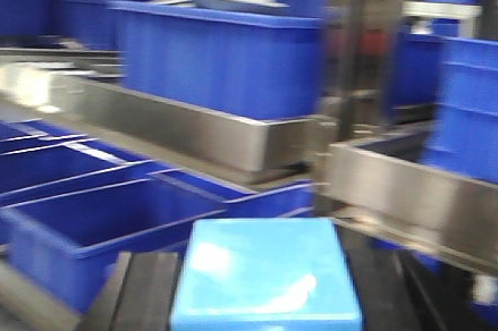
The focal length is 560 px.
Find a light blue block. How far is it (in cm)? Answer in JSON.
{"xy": [267, 316], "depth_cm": 9.0}
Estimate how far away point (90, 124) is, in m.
1.049
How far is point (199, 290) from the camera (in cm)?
9.7
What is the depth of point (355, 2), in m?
0.767
